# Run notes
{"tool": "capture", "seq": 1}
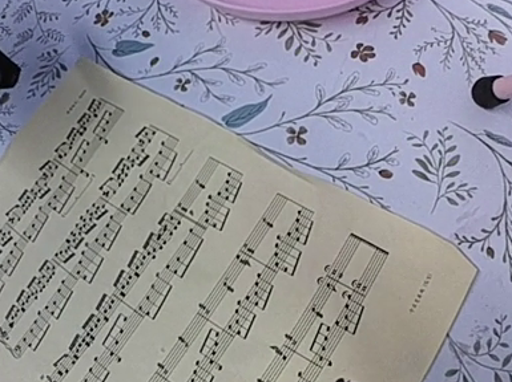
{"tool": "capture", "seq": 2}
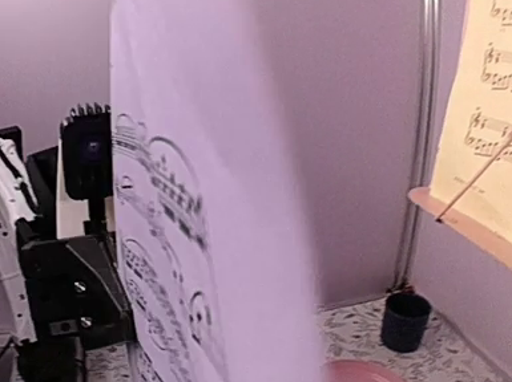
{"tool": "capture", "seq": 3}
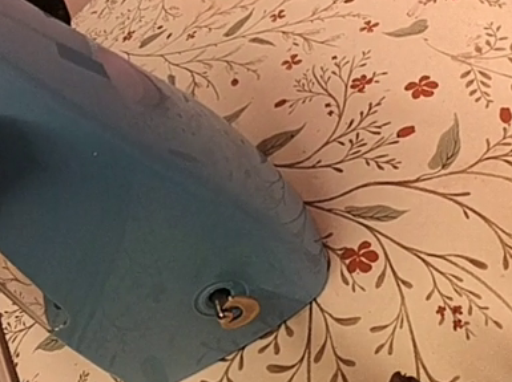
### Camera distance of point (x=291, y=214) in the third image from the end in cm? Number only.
24.9

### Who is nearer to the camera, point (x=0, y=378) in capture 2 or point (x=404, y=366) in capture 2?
point (x=0, y=378) in capture 2

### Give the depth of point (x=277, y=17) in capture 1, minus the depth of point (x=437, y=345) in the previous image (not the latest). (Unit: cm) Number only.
-51.7

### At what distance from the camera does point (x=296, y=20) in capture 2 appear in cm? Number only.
77.4

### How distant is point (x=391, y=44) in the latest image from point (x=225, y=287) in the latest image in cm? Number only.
17.2

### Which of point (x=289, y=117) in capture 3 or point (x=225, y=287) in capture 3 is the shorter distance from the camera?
point (x=225, y=287) in capture 3

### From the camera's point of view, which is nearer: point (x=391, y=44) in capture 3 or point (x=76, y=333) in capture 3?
point (x=76, y=333) in capture 3

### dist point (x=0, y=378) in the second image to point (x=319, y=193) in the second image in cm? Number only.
70.4

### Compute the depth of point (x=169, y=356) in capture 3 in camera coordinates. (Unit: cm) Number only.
17.7

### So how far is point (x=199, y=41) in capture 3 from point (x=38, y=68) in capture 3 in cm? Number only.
26.5

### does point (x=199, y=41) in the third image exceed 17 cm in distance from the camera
yes

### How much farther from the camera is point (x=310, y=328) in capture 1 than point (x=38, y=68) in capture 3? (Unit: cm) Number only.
11.6

